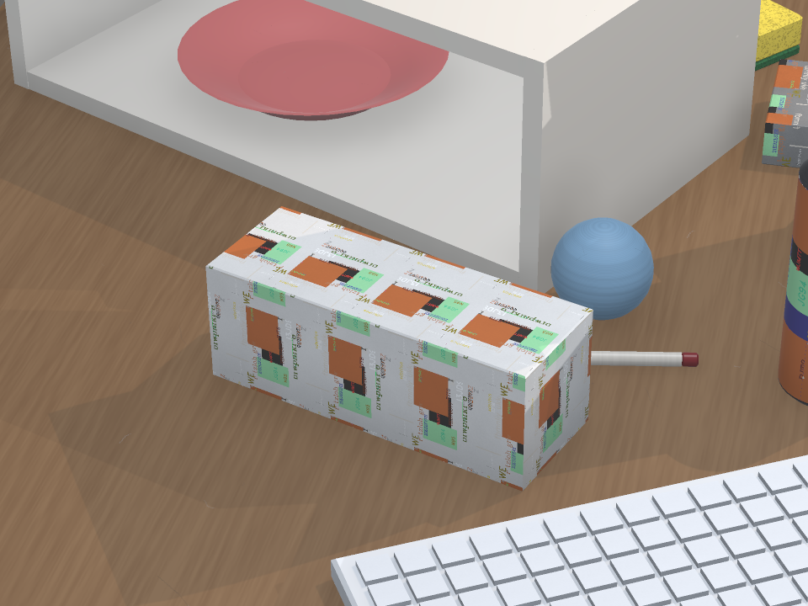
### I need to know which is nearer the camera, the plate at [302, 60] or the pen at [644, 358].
The pen.

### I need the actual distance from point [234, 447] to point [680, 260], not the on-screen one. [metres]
Approx. 0.30 m.

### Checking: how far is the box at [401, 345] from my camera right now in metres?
Approx. 1.14 m.

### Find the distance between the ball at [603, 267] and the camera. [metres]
Approx. 1.23 m.

